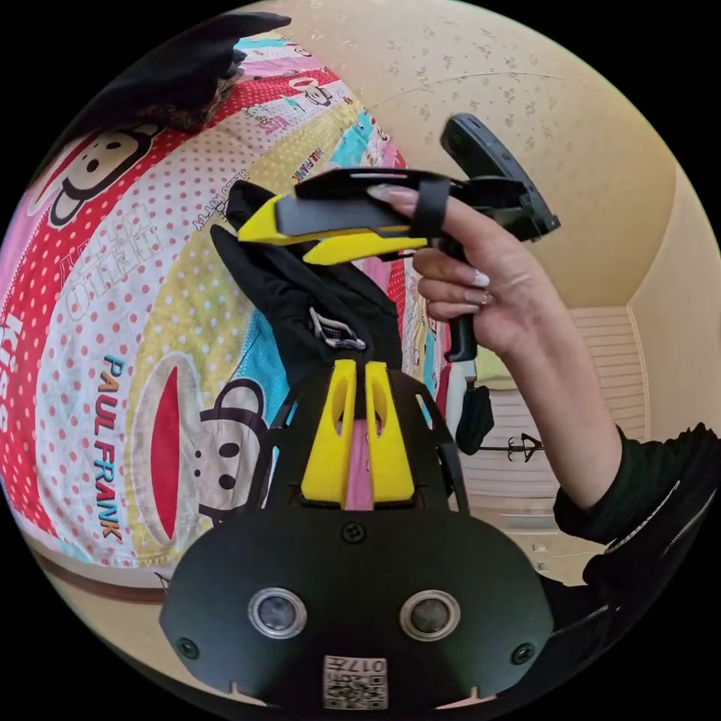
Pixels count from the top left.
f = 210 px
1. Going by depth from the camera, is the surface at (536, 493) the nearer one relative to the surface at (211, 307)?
no
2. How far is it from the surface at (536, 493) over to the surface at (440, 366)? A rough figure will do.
about 2.31 m
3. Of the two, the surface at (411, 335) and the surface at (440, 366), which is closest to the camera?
the surface at (411, 335)
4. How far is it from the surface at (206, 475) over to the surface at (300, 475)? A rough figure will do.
about 0.21 m
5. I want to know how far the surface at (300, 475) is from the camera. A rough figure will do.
about 0.07 m
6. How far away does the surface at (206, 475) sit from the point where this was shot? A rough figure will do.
about 0.18 m
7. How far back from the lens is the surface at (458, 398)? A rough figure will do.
about 0.88 m
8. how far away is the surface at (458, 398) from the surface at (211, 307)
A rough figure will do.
about 0.92 m
